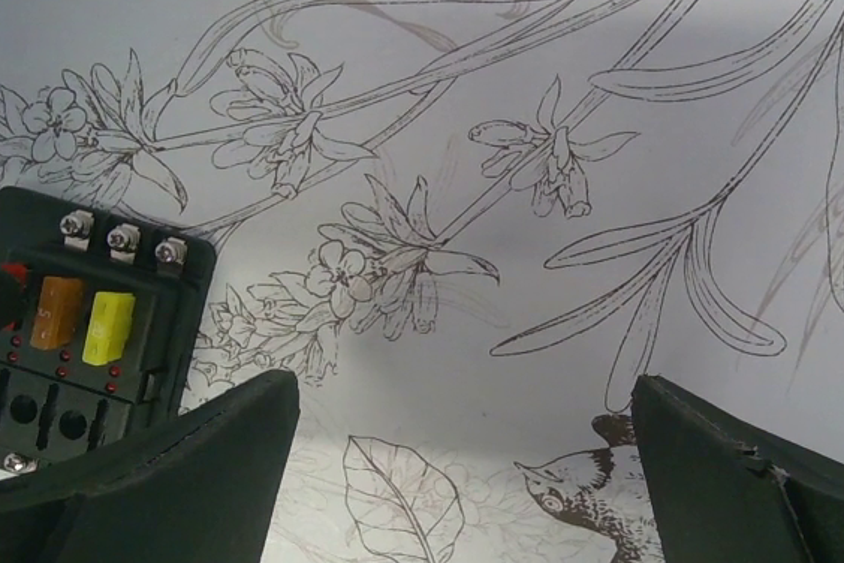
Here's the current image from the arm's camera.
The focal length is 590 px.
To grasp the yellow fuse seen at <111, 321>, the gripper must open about 0.011 meters.
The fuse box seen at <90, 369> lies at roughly 0.161 meters from the camera.
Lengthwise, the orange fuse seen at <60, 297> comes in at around 0.020 meters.
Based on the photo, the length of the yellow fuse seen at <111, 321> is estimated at 0.019 meters.
